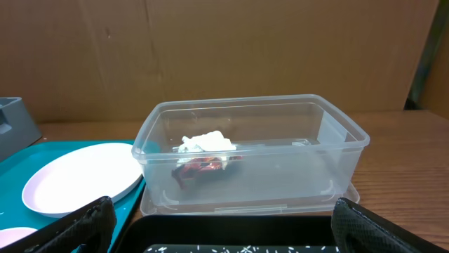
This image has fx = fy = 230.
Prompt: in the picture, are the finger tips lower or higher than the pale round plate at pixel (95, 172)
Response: lower

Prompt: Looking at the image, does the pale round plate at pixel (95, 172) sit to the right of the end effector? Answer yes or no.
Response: no

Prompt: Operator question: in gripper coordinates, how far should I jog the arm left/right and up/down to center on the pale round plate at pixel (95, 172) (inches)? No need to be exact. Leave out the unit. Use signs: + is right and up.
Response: [-9, -7]

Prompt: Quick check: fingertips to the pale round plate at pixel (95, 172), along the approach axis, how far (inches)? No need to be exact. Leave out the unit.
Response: 10

